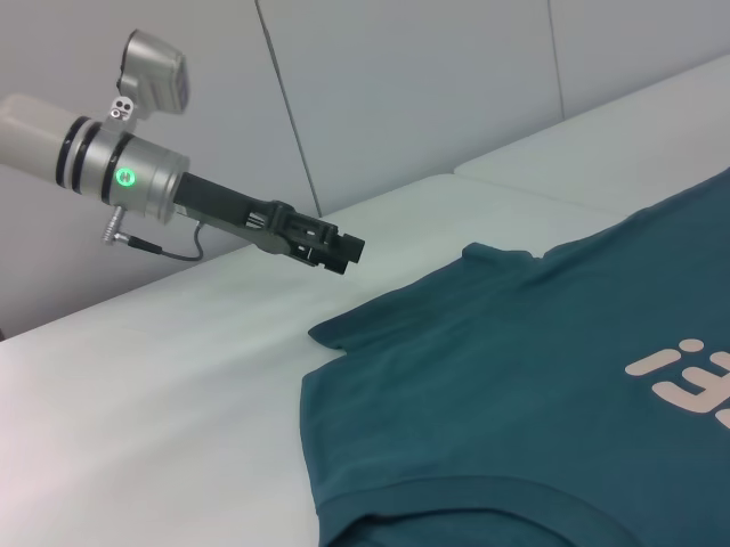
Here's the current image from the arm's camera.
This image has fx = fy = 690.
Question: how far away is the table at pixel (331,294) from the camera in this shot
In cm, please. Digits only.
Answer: 64.4

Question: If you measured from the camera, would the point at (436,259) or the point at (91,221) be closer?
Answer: point at (436,259)

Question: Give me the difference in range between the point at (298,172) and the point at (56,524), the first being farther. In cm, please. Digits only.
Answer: 43.1

